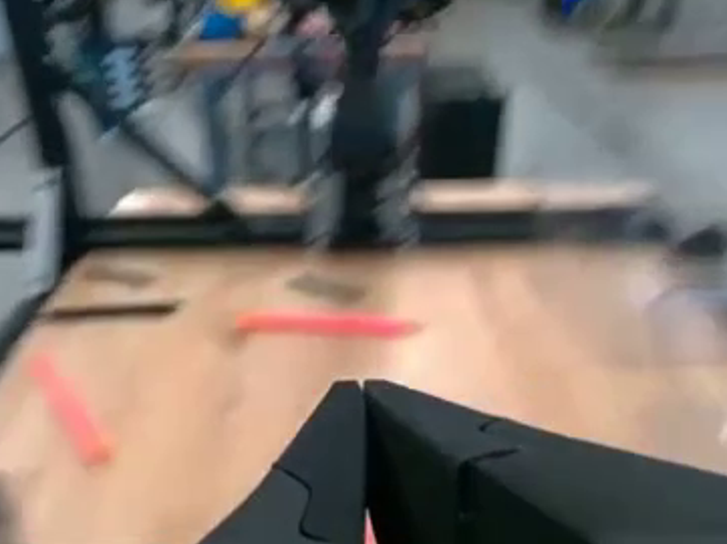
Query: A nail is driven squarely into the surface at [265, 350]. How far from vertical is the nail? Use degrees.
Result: 0
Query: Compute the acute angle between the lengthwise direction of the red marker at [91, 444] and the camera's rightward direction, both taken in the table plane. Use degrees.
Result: 49
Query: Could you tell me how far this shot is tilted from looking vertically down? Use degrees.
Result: 60
